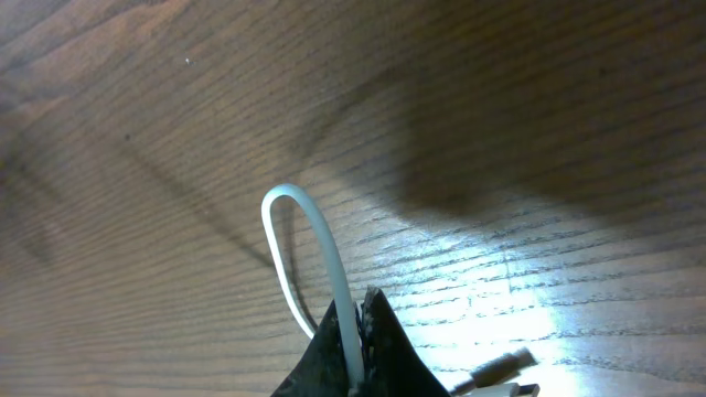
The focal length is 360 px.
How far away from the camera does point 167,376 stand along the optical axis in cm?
19.9

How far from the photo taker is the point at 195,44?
14.1 cm

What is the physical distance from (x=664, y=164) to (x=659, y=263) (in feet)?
0.093

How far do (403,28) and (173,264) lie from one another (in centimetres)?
14.8

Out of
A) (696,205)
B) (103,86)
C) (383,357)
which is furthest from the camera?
(103,86)

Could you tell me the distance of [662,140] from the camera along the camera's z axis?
95 millimetres

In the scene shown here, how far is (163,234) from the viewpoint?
0.567ft

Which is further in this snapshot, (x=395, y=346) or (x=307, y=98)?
(x=307, y=98)

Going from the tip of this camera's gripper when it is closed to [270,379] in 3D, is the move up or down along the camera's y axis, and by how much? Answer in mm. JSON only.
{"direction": "down", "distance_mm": 52}

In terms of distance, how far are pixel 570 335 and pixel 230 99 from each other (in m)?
0.148

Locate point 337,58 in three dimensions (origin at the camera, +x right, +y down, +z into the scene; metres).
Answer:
(-0.004, -0.047, 0.122)

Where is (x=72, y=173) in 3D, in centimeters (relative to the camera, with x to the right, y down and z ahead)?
(-14.6, -1.2, 18.7)

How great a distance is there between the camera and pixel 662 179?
0.097m

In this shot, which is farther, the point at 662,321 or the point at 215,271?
the point at 215,271

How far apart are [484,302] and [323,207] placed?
0.219 feet

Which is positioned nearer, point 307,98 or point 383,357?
point 383,357

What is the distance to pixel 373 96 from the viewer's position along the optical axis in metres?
0.120

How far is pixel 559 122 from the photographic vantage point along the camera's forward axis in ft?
0.336

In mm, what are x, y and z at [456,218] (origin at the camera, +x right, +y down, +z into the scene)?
(36, 7, 120)

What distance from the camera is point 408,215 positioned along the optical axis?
0.412ft

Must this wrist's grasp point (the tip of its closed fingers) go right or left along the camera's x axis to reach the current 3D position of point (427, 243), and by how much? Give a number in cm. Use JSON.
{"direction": "right", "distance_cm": 2.7}

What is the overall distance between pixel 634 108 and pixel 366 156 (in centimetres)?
7.8

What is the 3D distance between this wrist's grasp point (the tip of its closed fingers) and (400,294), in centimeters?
4.4

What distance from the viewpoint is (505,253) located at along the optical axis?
11.6 centimetres

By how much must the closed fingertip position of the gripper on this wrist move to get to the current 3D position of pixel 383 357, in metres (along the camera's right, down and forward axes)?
(0.006, -0.007, -0.034)

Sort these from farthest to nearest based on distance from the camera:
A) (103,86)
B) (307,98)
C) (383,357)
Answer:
(103,86)
(307,98)
(383,357)

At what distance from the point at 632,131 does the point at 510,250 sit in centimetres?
4.7
